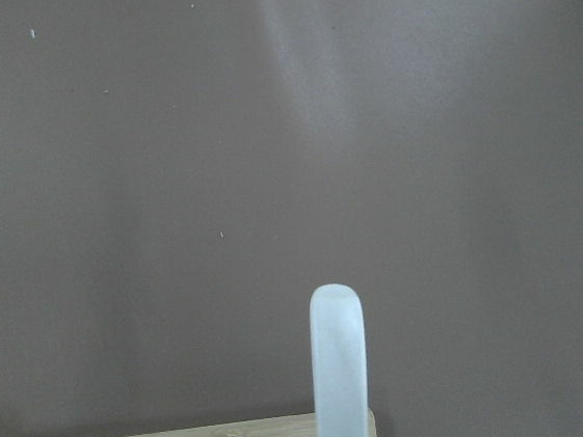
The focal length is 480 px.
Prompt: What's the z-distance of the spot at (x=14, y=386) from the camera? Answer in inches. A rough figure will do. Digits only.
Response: 12

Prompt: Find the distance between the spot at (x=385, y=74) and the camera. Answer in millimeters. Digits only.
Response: 352

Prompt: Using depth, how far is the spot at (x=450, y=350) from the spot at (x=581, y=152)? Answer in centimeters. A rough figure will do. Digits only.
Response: 18

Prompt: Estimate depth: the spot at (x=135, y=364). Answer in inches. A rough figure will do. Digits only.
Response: 12

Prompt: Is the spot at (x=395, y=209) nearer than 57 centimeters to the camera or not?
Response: Yes.

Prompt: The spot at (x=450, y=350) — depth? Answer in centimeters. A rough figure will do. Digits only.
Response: 31

